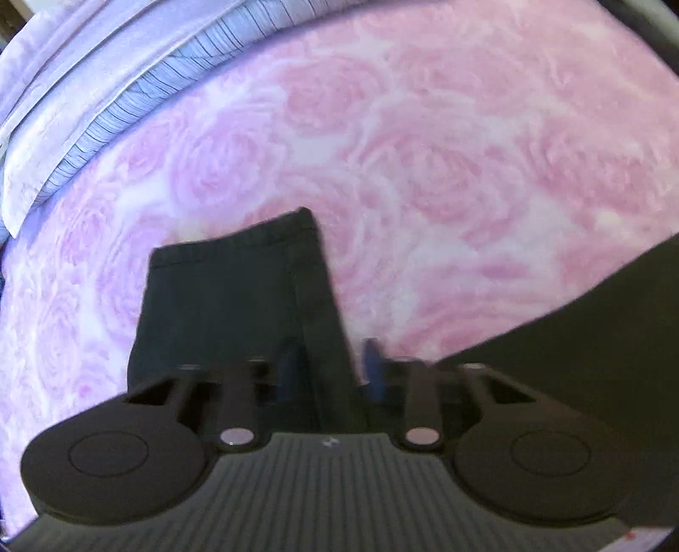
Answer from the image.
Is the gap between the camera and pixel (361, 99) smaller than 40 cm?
yes
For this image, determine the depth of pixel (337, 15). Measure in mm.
335 mm
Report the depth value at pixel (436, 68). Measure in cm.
26.8 cm
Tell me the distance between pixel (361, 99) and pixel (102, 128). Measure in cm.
34.3 cm
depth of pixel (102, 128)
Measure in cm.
31.8 cm
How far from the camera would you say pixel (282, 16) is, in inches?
12.0 in
